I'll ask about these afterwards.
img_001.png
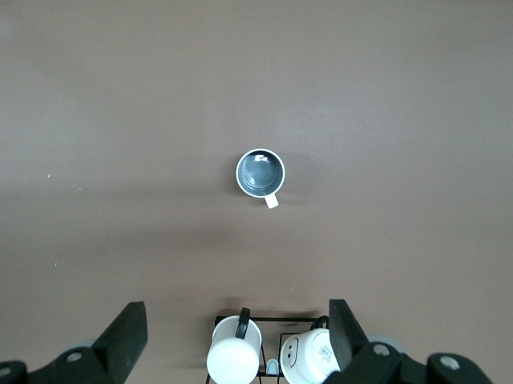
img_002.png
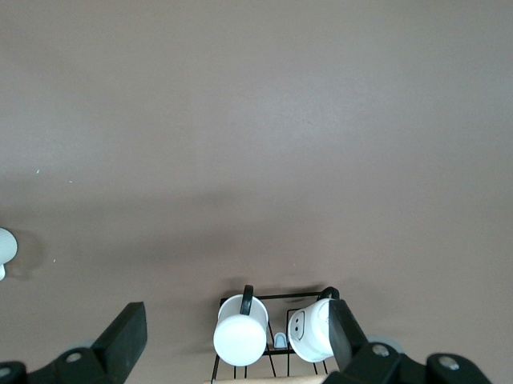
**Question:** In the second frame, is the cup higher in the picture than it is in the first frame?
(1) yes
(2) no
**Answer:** (2)

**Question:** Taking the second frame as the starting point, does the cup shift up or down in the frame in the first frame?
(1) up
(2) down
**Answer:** (1)

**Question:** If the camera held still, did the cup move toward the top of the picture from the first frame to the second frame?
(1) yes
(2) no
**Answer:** (2)

